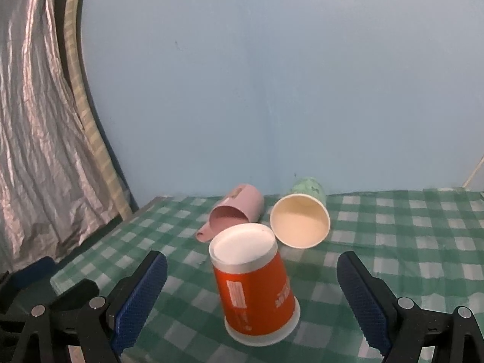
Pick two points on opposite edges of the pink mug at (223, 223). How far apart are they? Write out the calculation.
Real span ≈ 13.0 cm
Edges: (203, 241), (259, 192)
Span in pixels = sqrt((259 - 203)^2 + (241 - 192)^2) = 74 px
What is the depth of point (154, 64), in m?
0.477
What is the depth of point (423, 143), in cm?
35.5
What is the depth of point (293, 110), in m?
0.424
